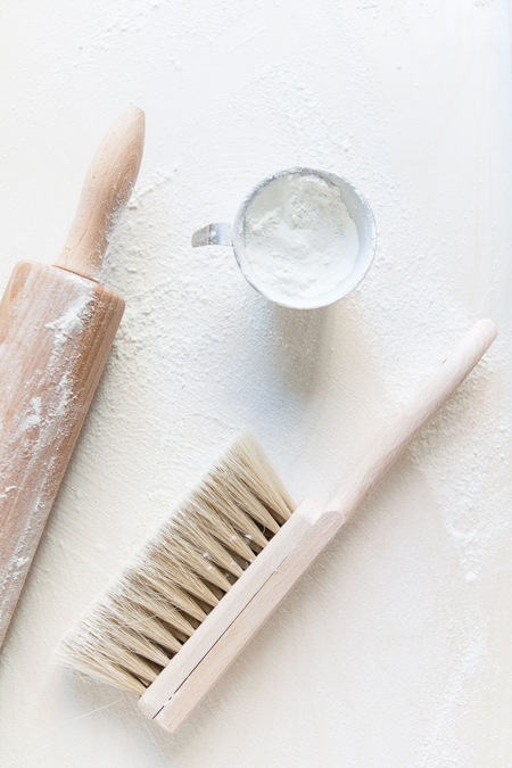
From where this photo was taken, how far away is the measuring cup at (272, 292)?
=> The measuring cup at (272, 292) appears at a camera distance of 0.455 meters.
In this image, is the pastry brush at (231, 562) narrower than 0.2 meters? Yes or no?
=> Yes
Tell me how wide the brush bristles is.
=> In reality, the brush bristles is 0.053 meters wide.
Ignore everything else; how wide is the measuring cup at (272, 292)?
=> A gripper closing on the measuring cup at (272, 292) needs an opening of about 0.080 meters.
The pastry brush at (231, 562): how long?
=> From one end to the other, the pastry brush at (231, 562) is roughly 0.305 meters.
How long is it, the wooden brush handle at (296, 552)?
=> The estimate for the length of the wooden brush handle at (296, 552) is 0.293 meters.
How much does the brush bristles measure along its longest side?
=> The true length of the brush bristles, not its pixel size, is 0.159 meters.
